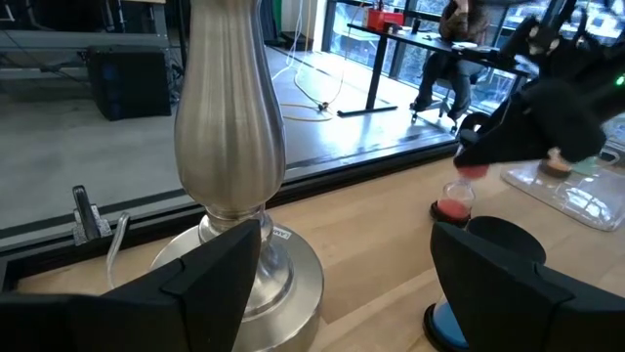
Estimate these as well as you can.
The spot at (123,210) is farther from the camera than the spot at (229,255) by 143 cm.
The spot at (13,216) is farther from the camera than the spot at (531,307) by 136 cm.
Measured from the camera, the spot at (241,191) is 16 cm away.
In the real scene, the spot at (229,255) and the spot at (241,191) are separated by 8 cm, point to point.
